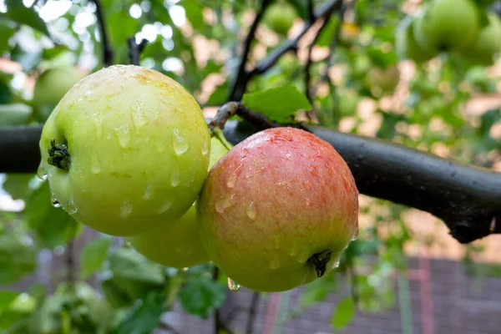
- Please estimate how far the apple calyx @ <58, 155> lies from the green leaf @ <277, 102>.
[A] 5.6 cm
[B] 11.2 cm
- B
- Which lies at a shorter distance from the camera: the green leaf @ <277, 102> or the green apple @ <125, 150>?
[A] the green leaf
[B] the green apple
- B
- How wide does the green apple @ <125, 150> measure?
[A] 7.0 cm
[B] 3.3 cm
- A
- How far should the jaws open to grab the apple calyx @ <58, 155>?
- 1.0 cm.
